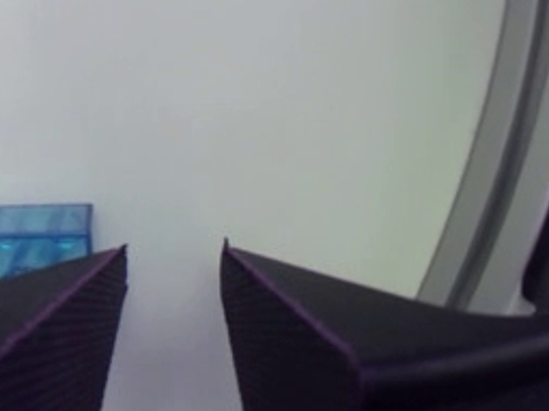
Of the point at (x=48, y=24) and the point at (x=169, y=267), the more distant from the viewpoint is the point at (x=169, y=267).
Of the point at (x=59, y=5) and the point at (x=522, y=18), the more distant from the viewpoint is the point at (x=522, y=18).
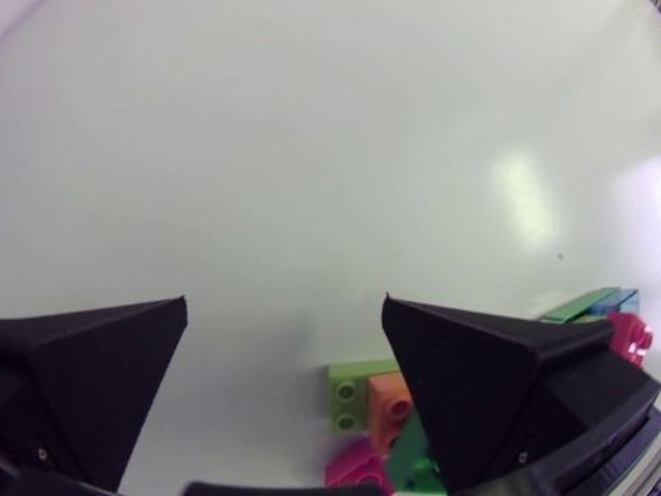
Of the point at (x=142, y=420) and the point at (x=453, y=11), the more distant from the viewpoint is the point at (x=453, y=11).
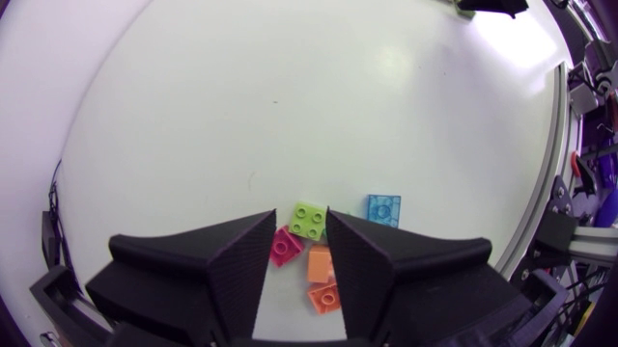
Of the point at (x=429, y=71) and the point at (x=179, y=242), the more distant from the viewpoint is the point at (x=429, y=71).
